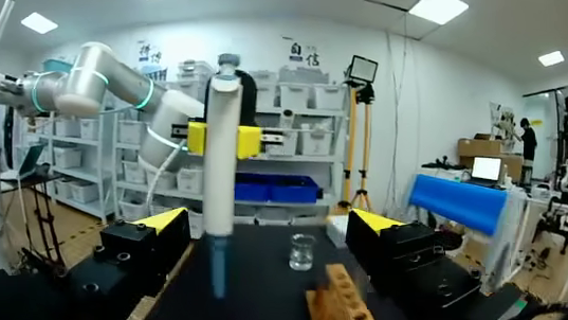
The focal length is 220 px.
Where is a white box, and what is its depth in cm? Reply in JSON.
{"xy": [327, 94], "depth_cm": 197.5}
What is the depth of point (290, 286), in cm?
41.9
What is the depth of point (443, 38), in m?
2.297
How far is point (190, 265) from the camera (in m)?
0.473
